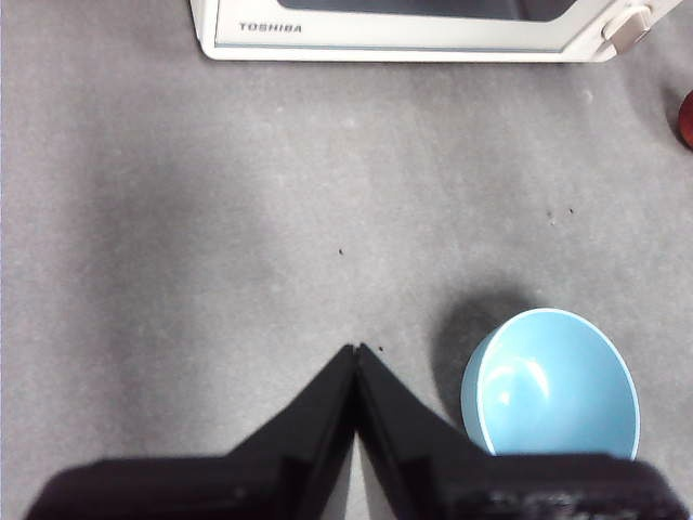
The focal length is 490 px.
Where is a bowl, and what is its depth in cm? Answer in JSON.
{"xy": [551, 384], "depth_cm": 36.5}
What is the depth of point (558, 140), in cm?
44.3
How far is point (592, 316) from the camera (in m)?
0.402
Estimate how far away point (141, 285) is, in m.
0.299
